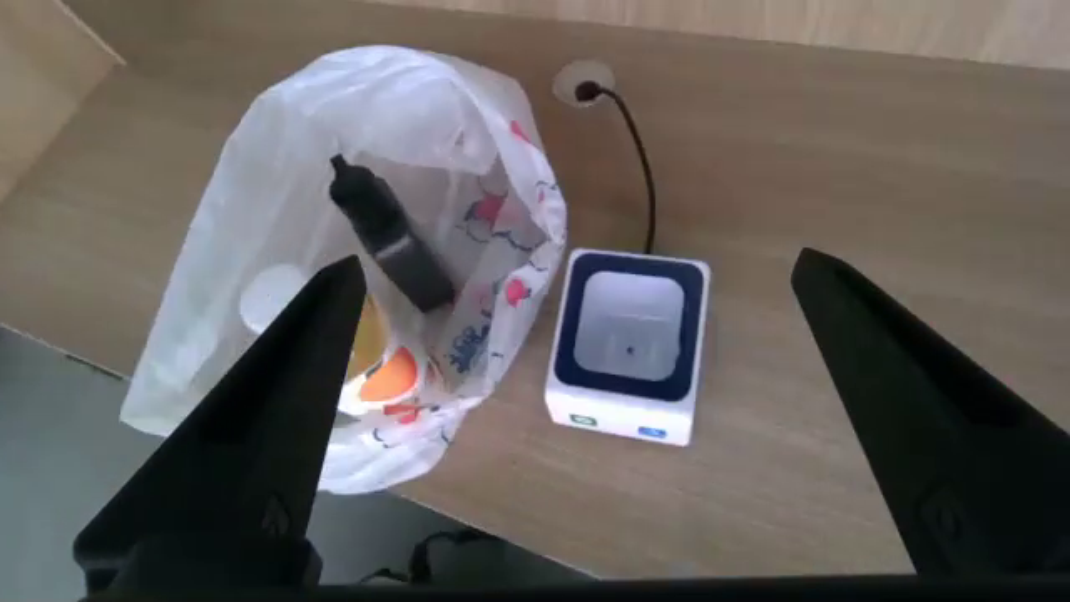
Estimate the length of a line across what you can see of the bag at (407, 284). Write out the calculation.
True size ≈ 23.4 cm
Edges: (200, 207), (527, 329)
Size in pixels = √((527 − 200)² + (329 − 207)²) = 349 px
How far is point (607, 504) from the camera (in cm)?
35.6
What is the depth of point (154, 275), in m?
0.512
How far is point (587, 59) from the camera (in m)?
0.531
